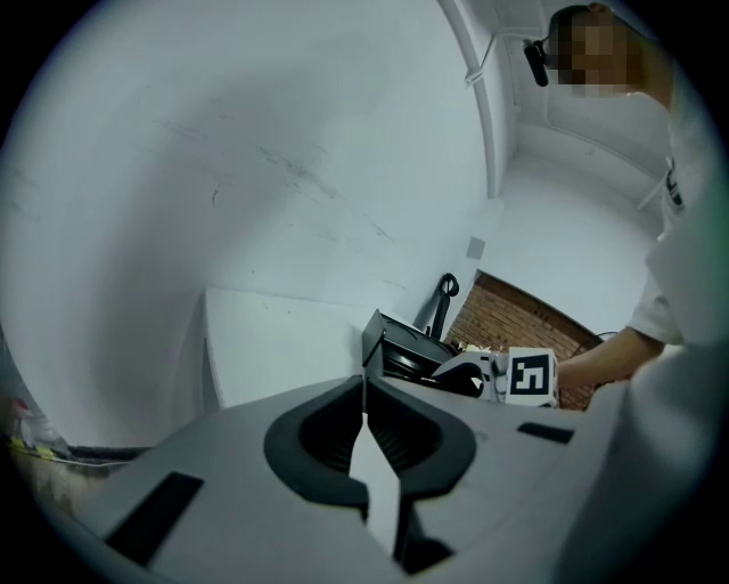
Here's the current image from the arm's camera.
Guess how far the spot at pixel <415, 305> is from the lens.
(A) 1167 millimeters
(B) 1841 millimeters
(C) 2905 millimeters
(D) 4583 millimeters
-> (A) 1167 millimeters
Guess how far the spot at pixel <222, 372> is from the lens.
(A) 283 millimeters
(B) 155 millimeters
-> (B) 155 millimeters
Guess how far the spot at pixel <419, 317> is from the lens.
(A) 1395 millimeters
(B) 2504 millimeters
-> (A) 1395 millimeters
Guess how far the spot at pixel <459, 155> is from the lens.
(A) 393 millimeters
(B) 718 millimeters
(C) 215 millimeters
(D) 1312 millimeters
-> (B) 718 millimeters
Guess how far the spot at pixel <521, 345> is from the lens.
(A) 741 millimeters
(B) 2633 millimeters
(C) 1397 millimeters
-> (C) 1397 millimeters
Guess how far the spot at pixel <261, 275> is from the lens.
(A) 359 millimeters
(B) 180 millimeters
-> (A) 359 millimeters
